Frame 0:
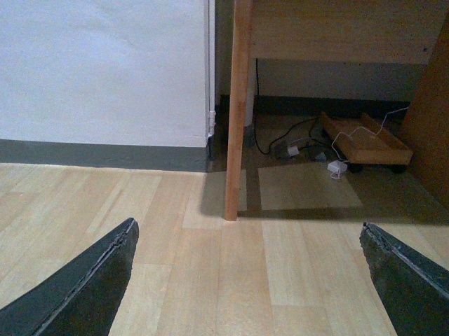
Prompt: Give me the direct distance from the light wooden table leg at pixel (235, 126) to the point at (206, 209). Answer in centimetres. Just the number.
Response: 33.5

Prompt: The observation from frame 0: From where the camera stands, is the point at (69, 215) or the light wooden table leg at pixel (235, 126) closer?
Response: light wooden table leg at pixel (235, 126)

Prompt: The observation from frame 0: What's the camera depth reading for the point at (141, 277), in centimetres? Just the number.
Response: 69.0

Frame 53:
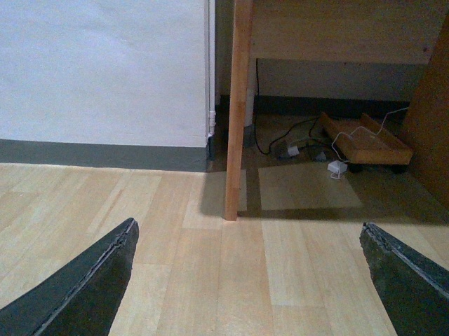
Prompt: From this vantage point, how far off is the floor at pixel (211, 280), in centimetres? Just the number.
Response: 68.6

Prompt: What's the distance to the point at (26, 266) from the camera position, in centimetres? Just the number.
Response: 70.8

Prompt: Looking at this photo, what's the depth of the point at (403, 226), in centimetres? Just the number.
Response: 87.5

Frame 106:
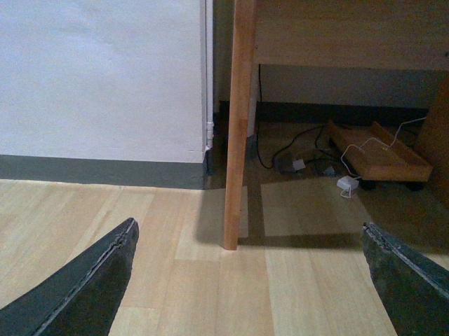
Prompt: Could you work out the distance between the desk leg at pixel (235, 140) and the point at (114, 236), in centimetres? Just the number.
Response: 51.9

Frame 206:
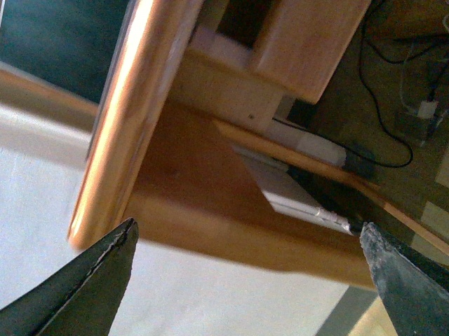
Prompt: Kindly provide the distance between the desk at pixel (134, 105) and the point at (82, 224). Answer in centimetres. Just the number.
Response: 7.6

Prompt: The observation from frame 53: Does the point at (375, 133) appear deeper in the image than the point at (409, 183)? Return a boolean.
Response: true

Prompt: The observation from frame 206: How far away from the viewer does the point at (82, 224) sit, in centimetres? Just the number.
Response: 16.1

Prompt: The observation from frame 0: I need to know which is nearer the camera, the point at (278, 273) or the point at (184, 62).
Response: point at (278, 273)

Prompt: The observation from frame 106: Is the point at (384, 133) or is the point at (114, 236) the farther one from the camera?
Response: point at (384, 133)

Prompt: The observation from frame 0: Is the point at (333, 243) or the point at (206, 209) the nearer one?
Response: point at (333, 243)

